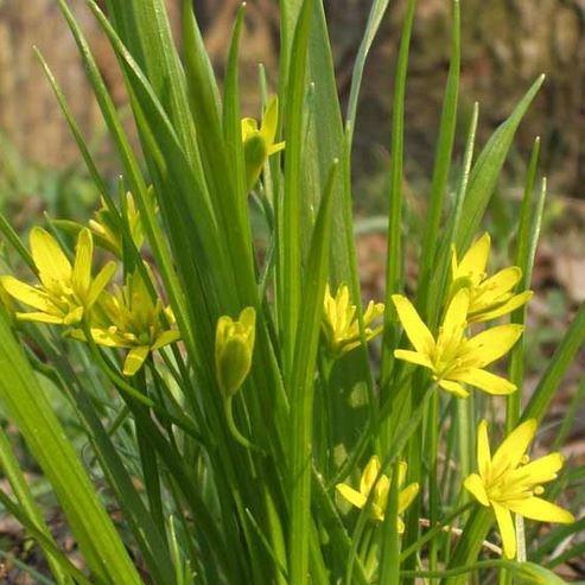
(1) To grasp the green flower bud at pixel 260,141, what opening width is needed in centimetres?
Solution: 0.8
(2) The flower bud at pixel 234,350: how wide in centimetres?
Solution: 0.7
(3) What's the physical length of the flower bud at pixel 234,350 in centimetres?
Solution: 1.7
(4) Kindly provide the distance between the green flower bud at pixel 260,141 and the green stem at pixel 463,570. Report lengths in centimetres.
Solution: 9.1
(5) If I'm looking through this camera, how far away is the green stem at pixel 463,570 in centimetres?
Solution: 35.3
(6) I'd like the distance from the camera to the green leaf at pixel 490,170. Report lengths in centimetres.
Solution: 38.6
